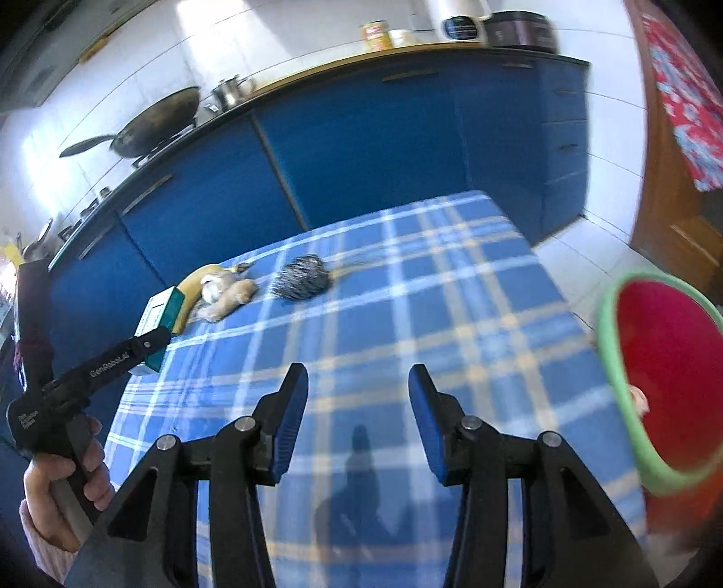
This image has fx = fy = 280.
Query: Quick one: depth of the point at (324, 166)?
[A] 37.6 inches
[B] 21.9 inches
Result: [B]
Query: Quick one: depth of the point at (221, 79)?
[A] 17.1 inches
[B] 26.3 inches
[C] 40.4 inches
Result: [B]
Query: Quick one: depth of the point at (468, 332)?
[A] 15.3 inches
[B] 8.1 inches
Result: [B]
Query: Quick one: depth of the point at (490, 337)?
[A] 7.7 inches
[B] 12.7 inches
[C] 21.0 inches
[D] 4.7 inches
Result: [A]
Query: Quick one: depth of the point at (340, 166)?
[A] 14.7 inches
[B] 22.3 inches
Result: [B]
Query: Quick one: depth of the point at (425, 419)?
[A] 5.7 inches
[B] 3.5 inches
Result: [B]
